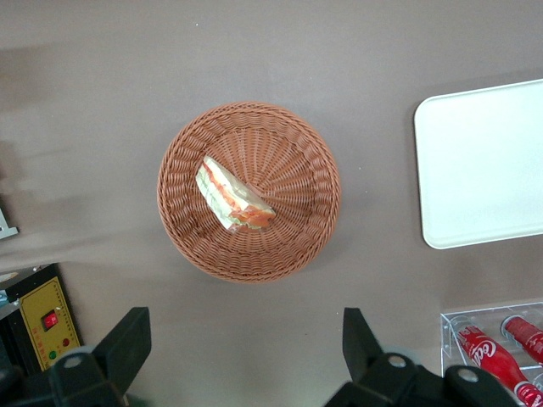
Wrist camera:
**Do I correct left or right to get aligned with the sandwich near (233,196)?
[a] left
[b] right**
[a] left

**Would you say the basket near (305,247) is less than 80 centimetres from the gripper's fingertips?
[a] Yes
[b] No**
[a] Yes

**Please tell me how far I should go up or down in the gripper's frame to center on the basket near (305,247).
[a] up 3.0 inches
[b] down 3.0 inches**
[b] down 3.0 inches

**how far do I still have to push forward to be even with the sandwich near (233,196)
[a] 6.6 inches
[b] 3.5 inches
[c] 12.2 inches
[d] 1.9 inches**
[c] 12.2 inches

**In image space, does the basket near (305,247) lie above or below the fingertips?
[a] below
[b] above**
[b] above

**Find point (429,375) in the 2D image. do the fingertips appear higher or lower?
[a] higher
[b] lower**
[a] higher

